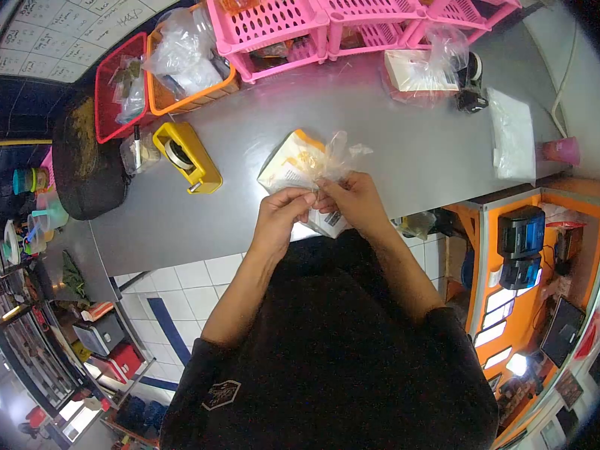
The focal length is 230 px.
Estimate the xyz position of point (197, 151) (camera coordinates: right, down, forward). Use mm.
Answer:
(-247, -181, 504)

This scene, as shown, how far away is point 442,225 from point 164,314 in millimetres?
2185

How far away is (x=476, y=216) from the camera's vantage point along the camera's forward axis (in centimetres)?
54.5

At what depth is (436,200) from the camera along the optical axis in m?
0.550

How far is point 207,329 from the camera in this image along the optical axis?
35.6 centimetres

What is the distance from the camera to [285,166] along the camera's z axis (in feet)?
1.255

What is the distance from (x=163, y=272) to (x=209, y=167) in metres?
1.444

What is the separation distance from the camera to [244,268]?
0.350 metres

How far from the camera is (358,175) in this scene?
32.8cm

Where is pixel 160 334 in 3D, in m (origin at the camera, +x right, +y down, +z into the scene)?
(-1.333, 1.068, 1.750)

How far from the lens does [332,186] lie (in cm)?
32.7

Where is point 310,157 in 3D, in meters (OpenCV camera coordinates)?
(0.019, -0.109, 0.365)

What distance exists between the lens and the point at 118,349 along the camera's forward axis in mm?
1541

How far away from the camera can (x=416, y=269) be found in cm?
32.6

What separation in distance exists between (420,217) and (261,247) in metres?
0.959

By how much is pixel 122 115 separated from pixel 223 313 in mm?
595
